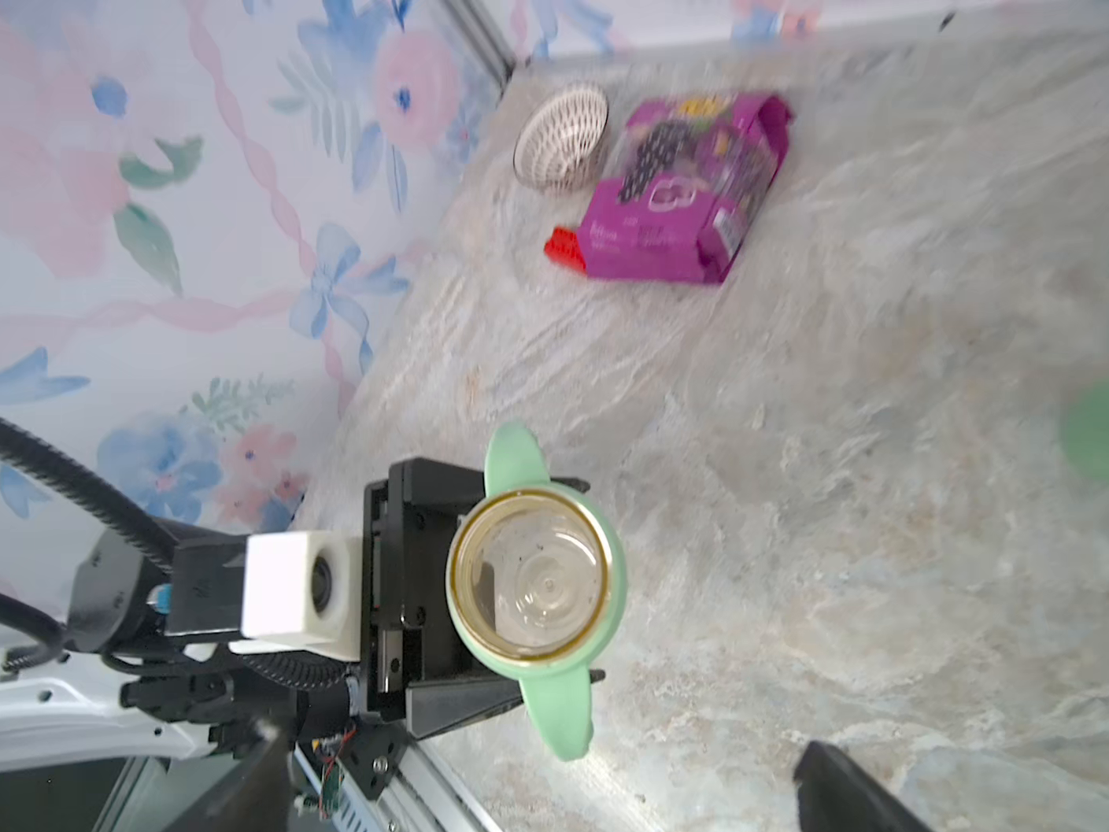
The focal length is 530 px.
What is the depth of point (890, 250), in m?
0.406
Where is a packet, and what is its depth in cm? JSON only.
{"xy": [685, 186], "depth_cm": 43.6}
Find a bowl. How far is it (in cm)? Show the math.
Location: (563, 135)
Endpoints: (525, 124), (598, 148)
Size in pixels = √((598 - 525)² + (148 - 124)²) = 77 px
True size ≈ 8.5 cm
Distance from the camera = focal length · true size / size in pixels = 530 · 8.5 / 77 = 58.5 cm
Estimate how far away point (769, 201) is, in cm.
47.2
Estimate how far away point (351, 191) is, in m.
0.698
